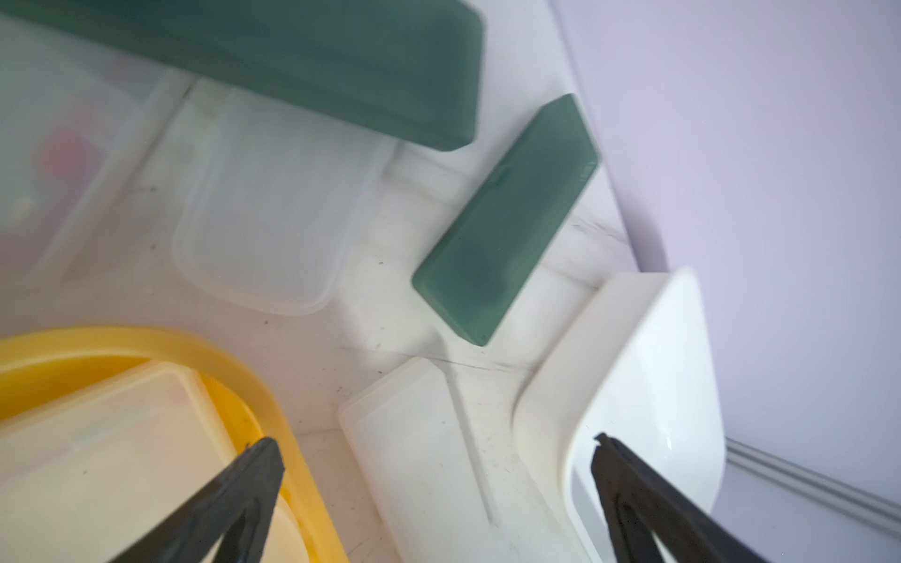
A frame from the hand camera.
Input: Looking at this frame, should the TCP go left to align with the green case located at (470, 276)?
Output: no
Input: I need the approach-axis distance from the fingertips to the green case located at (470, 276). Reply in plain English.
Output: In the gripper's forward direction, the gap from the tips to the green case located at (470, 276) measures 132 mm.
